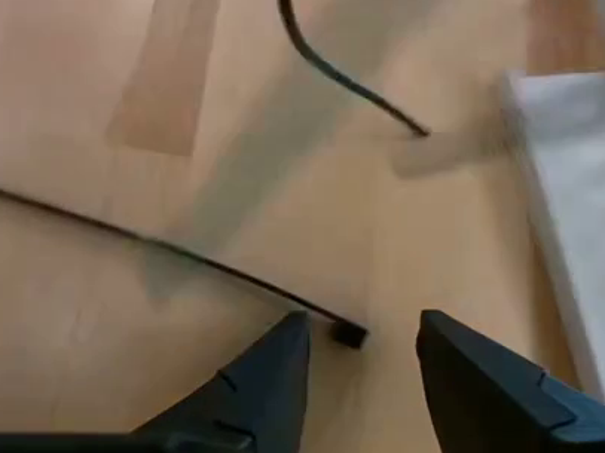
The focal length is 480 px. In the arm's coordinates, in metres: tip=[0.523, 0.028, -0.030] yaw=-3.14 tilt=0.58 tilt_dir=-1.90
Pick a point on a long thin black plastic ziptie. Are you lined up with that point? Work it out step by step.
Long thin black plastic ziptie: pixel (82, 219)
Going straight down, the gripper lands at: (374, 330)
Error right in the picture ≈ -0.068 m
Error up in the picture ≈ 0.025 m
Picture right, in the arm's axes = (cos(yaw), sin(yaw)) = (cos(-3.14), sin(-3.14)) = (-1.000, -0.002)
Picture up, in the arm's axes = (-sin(yaw), cos(yaw)) = (0.002, -1.000)
Move = error right * picture right + error up * picture up = -0.068 * (-1.000, -0.002) + 0.025 * (0.002, -1.000) = (0.068, -0.025) m
Target = tip + move = (0.523, 0.028) + (0.068, -0.025) = (0.591, 0.003) m
Length of the move = sqrt(0.068^2 + (-0.025)^2) = 0.072 m
Lined up (within 0.02 m)? 0.072 >= 0.02, so no
